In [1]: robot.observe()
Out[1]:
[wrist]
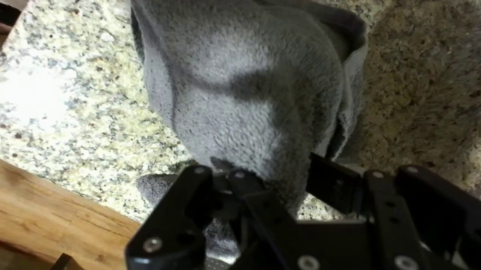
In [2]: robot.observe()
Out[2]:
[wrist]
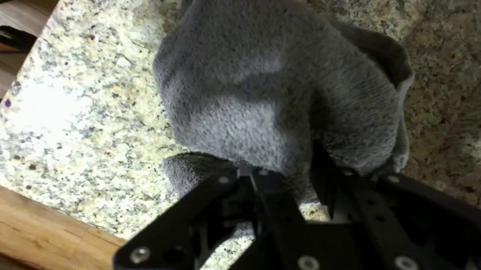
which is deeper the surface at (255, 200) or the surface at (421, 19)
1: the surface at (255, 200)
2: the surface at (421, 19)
2

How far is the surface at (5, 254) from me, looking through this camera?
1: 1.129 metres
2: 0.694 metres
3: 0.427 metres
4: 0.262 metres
1

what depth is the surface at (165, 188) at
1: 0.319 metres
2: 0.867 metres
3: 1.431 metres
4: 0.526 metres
1

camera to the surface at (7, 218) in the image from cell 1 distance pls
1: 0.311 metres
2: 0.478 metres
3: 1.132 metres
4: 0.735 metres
3

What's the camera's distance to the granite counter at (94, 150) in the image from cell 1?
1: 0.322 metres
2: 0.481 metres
1

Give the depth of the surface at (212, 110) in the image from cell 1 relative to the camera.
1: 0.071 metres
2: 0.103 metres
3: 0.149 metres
3

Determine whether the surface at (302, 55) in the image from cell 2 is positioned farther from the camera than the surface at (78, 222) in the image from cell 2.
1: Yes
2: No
2

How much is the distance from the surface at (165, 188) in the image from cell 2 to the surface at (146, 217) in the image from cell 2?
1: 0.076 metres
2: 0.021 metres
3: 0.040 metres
3

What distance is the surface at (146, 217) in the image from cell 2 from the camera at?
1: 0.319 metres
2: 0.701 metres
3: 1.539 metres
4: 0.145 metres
1

